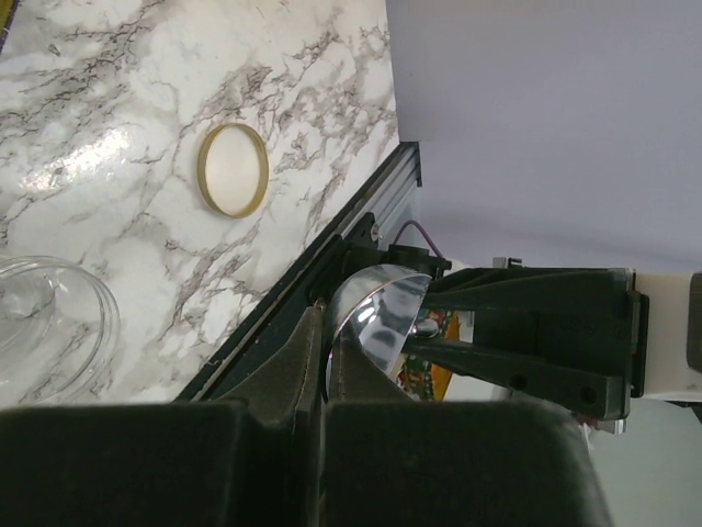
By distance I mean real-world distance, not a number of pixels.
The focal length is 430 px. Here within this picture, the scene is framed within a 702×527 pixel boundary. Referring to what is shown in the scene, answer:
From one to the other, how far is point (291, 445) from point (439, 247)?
91.6 centimetres

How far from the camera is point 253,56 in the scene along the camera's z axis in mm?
400

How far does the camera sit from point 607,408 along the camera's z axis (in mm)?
189

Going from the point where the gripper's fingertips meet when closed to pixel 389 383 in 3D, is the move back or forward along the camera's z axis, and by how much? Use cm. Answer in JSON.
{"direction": "back", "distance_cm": 6.4}

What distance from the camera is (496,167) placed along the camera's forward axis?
2.504ft

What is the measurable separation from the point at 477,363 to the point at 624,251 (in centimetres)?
68.8

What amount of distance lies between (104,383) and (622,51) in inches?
28.01

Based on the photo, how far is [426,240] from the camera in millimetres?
937

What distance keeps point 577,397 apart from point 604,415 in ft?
0.042

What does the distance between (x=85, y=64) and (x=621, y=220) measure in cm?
77.5

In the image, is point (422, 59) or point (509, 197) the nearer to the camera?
point (422, 59)

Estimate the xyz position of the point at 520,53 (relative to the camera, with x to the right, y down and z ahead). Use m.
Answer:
(0.245, -0.317, 0.626)

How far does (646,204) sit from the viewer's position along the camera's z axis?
689mm

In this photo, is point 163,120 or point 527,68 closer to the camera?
point 163,120

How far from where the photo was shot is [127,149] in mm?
304

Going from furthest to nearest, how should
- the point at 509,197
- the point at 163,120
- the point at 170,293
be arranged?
1. the point at 509,197
2. the point at 170,293
3. the point at 163,120

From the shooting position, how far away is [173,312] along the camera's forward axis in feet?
1.204

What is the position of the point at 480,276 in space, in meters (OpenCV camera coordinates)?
(0.077, 0.004, 0.261)

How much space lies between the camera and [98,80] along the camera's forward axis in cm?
27.7

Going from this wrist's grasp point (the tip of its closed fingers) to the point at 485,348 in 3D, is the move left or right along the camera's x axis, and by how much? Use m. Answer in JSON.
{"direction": "right", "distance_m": 0.078}

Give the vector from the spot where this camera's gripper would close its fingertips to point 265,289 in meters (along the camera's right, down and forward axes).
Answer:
(-0.091, 0.004, 0.329)

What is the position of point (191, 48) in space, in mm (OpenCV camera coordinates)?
(-129, -174, 337)

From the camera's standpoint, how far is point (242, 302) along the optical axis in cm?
44.7

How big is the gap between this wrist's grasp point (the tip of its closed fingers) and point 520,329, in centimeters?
13.8

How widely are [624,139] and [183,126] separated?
0.625m

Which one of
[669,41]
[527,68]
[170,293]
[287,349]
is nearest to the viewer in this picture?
[287,349]
